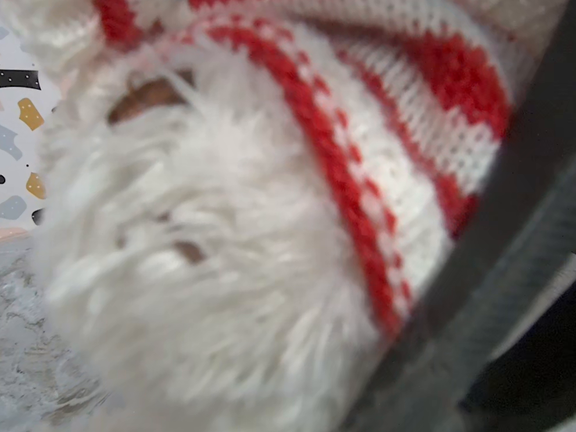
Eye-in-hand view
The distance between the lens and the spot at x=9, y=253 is 507 mm.
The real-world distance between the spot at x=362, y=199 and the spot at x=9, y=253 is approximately 599 mm.
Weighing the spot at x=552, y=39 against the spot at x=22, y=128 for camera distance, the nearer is the spot at x=552, y=39.
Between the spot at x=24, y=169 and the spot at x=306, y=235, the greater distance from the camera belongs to the spot at x=24, y=169.
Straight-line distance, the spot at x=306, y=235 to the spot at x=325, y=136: 13 mm.
